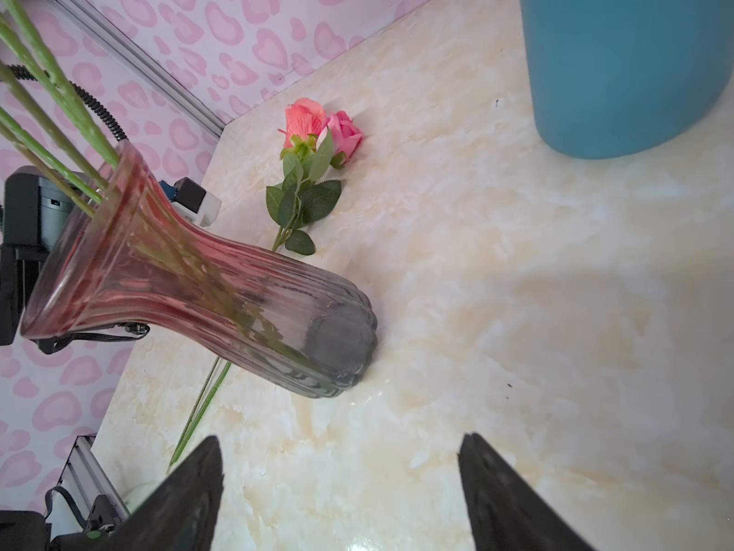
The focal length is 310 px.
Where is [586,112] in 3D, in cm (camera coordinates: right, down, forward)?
(13.3, -9.3, 20.2)

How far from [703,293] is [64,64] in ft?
3.096

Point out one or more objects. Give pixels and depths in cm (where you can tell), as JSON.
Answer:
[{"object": "ribbed pink-and-grey glass vase", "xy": [196, 306]}, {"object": "blue ceramic vase", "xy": [631, 71], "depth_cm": 17.5}]

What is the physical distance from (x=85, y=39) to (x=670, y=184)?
932 millimetres

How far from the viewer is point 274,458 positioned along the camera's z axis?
291mm

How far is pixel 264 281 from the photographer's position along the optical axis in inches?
7.69

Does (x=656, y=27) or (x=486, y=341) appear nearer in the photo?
(x=656, y=27)

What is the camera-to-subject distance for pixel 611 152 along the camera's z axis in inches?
8.73

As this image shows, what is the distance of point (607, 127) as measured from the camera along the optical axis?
206 mm

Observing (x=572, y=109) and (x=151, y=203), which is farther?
(x=572, y=109)

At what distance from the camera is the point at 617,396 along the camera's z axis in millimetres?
183

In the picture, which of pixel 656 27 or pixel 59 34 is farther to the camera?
pixel 59 34

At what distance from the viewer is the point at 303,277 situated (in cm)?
22.2

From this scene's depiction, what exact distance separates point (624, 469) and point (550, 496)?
3.8cm

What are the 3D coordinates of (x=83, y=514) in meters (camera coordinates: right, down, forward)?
(-0.456, 0.358, 0.450)

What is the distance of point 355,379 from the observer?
0.262 meters

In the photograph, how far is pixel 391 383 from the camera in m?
0.256

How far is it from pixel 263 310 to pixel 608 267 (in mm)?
218
